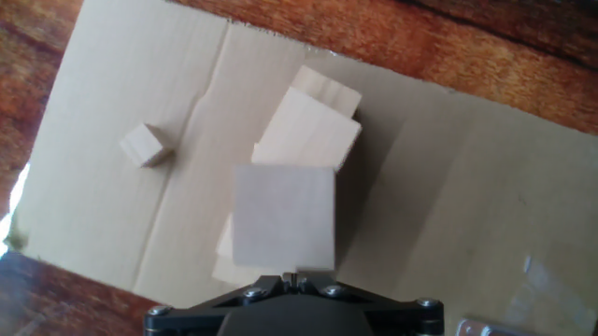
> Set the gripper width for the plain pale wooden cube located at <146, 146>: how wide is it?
Roughly 37mm
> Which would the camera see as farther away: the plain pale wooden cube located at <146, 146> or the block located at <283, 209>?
The plain pale wooden cube
